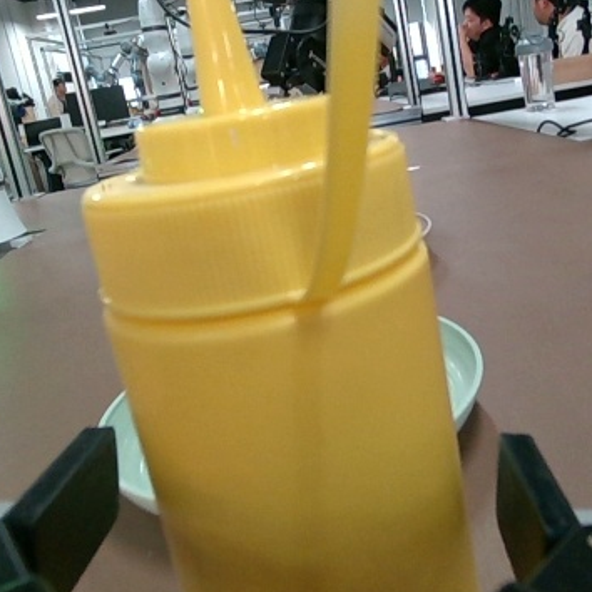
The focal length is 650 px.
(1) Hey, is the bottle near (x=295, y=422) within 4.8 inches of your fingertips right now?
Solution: yep
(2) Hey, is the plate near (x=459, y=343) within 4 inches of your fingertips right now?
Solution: nope
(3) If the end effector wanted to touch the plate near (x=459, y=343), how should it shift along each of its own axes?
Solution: right by 2.7 inches / down by 1.4 inches / forward by 7.5 inches
